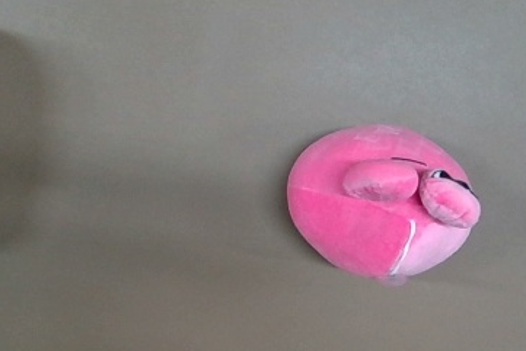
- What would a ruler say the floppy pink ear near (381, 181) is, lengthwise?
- 0.062m, roughly.
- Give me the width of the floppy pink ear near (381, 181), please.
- Just about 0.034m.
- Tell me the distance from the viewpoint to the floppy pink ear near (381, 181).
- It's 0.452m away.
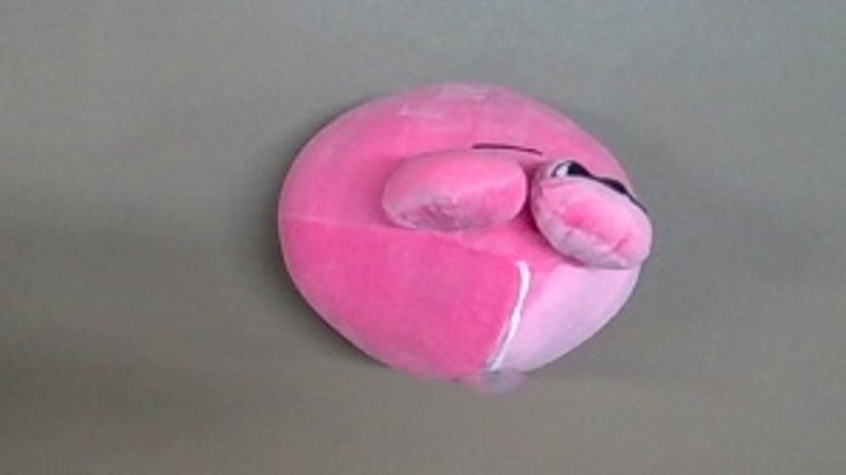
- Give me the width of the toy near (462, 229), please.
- Just about 0.165m.
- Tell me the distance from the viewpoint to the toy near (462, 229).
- It's 0.477m away.
